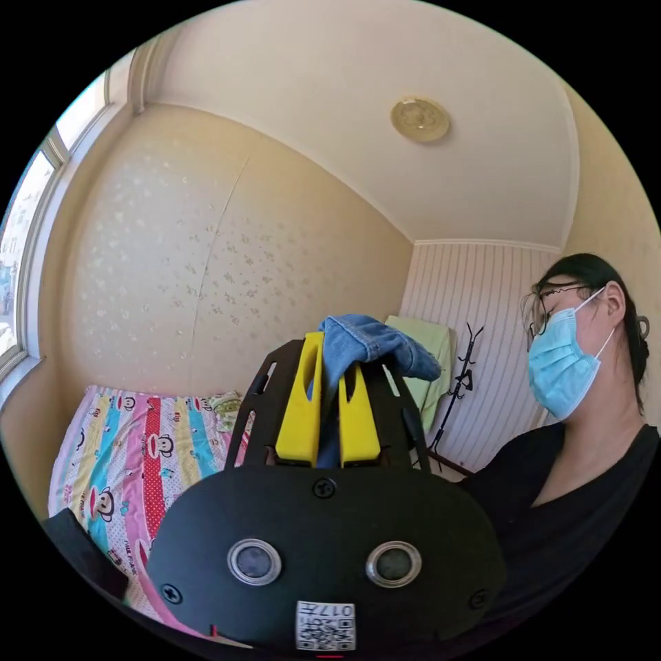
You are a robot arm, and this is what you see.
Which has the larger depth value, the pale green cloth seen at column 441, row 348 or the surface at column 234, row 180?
The more distant is the pale green cloth seen at column 441, row 348.
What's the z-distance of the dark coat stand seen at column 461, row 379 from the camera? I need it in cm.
It's 195 centimetres away.
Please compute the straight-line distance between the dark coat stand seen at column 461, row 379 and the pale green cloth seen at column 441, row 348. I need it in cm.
Straight line: 45 centimetres.
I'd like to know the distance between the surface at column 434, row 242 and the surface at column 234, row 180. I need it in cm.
I get 264 centimetres.
